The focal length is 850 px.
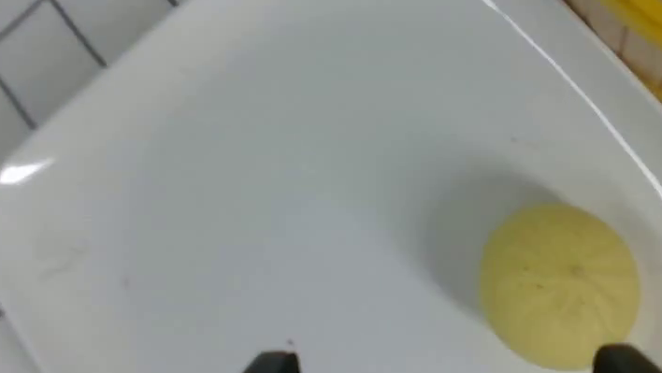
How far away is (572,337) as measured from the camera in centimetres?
26.8

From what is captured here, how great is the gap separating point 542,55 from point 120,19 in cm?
18.3

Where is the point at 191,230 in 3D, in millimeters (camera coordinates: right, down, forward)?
(-55, 18, 346)

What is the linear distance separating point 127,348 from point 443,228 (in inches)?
5.25

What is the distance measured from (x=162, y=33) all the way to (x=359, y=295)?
133 mm

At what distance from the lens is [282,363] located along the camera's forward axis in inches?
4.37

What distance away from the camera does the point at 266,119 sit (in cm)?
34.6

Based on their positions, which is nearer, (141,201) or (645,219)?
(645,219)

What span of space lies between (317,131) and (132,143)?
78 mm

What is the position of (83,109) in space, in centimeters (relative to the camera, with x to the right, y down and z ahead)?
(-9.8, -3.1, 35.2)

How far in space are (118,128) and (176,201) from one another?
3.9cm

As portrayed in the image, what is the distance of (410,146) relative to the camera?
0.328m

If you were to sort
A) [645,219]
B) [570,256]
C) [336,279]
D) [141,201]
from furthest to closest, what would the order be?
[141,201]
[336,279]
[645,219]
[570,256]

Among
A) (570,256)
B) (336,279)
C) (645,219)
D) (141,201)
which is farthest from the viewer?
(141,201)

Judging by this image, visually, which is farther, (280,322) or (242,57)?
(242,57)

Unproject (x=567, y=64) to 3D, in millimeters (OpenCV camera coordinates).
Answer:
(88, -45, 309)

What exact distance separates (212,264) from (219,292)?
0.038 feet

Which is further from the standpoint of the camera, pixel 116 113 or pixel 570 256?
pixel 116 113

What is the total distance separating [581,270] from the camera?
0.267 m

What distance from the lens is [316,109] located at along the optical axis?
341 mm

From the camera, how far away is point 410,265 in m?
0.319

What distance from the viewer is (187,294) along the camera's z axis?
0.341 meters

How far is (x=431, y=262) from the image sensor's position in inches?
12.49
